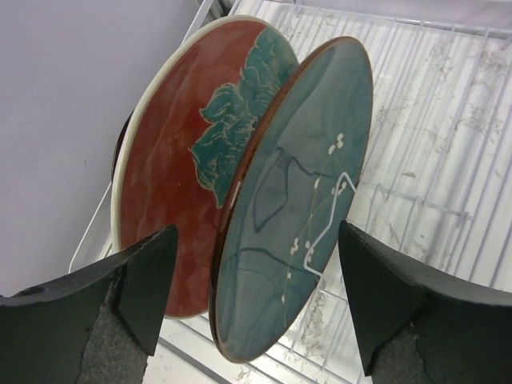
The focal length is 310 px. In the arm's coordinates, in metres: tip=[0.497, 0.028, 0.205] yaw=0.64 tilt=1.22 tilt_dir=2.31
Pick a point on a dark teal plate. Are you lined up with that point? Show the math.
Dark teal plate: pixel (310, 138)
Spot straight below the gripper: (258, 232)
Gap right in the image ~ 0.027 m
Gap up in the image ~ 0.057 m
Image right, in the arm's axes = (cos(yaw), sin(yaw)) = (cos(0.64), sin(0.64)) = (0.802, 0.597)
Image up, in the arm's axes = (-sin(yaw), cos(yaw)) = (-0.597, 0.802)
Move = gap right * image right + gap up * image up = 0.027 * (0.802, 0.597) + 0.057 * (-0.597, 0.802) = (-0.012, 0.062) m
Goal = tip + move = (0.497, 0.028) + (-0.012, 0.062) = (0.485, 0.090) m
Length of the move = sqrt((-0.012)**2 + 0.062**2) = 0.063 m
Lined up (within 0.02 m)? 0.063 >= 0.02, so no
